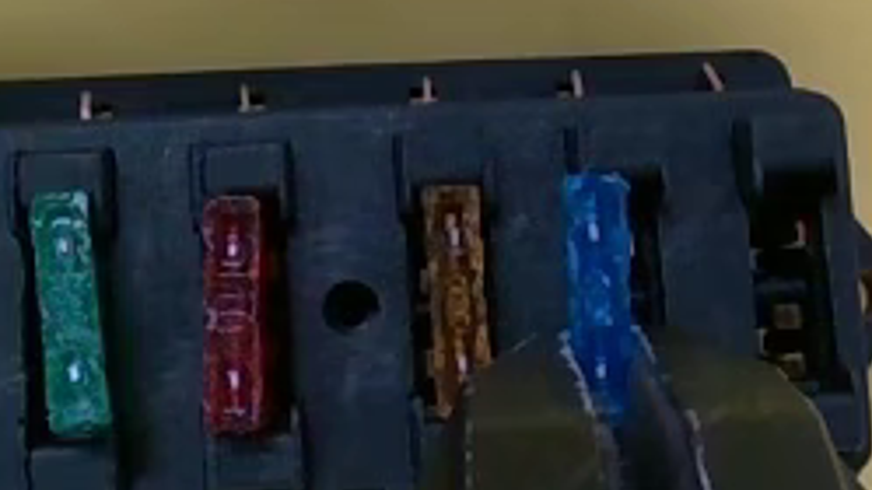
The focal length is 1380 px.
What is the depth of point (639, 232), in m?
0.125
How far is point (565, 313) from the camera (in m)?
0.121
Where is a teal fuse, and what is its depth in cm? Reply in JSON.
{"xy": [75, 376], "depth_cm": 11.2}
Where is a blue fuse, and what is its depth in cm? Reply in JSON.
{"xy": [597, 201], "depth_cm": 11.2}
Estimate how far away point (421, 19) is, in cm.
15.0
